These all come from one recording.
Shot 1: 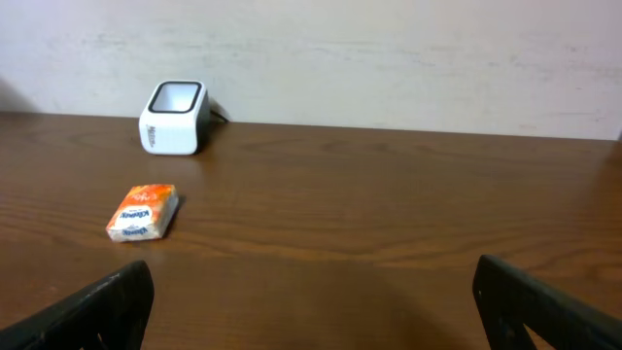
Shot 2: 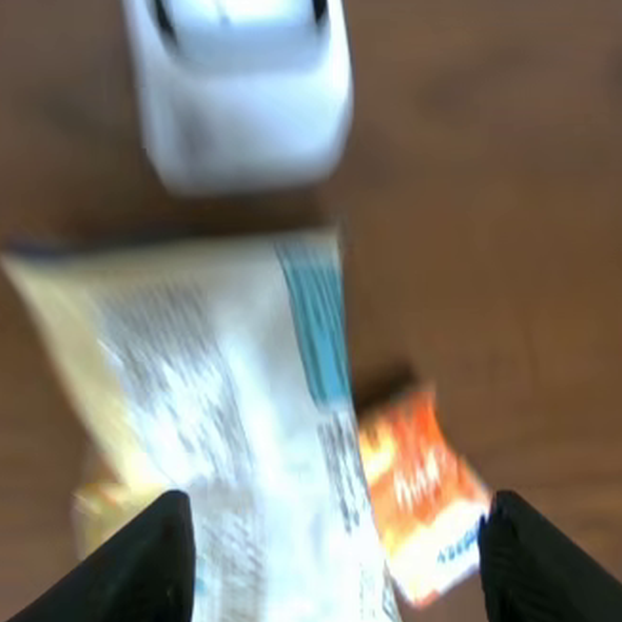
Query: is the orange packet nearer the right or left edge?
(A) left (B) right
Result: B
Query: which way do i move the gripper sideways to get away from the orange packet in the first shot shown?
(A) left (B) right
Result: B
